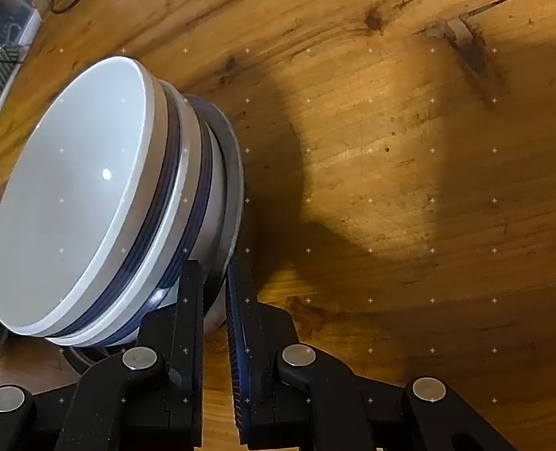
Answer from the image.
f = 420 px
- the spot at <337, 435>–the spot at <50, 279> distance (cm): 13.3
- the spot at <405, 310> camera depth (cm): 13.3
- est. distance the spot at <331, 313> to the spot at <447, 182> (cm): 6.0
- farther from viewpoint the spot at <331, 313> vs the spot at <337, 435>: spot at <331, 313>
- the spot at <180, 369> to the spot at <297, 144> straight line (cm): 12.4
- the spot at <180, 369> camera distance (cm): 7.9
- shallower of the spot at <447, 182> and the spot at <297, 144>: spot at <447, 182>
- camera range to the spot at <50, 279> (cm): 15.0
